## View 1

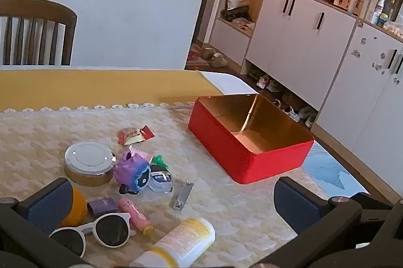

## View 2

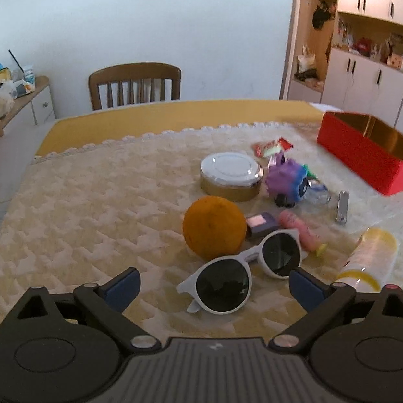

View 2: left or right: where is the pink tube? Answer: right
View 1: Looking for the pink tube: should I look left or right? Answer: left
